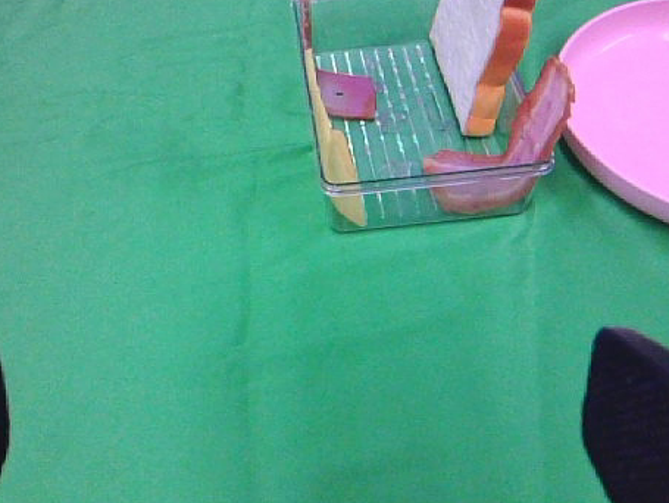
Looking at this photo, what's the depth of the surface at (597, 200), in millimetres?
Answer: 461
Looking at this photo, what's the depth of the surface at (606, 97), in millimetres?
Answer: 507
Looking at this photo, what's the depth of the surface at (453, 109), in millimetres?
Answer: 506
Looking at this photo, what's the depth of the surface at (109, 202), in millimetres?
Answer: 462
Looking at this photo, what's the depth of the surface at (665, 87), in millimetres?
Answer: 512
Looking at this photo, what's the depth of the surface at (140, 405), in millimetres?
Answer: 385
